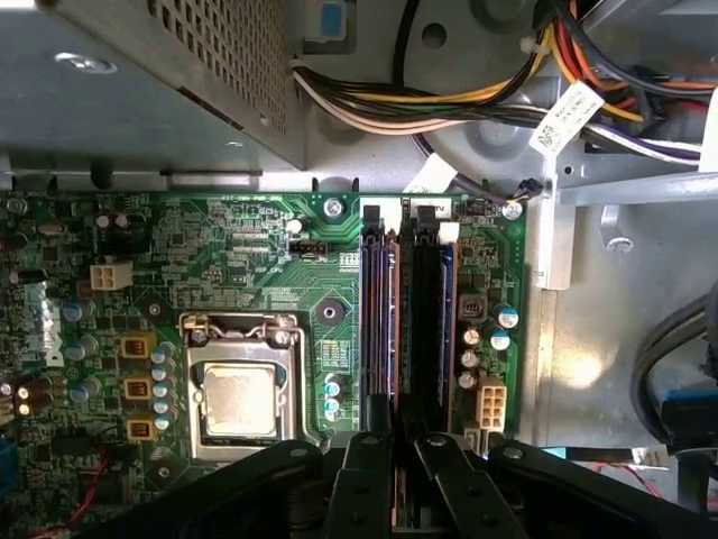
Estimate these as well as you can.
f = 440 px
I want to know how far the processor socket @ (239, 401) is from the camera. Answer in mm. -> 189
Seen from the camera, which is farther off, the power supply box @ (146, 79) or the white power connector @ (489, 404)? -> white power connector
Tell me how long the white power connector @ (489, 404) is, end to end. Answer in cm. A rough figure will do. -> 2
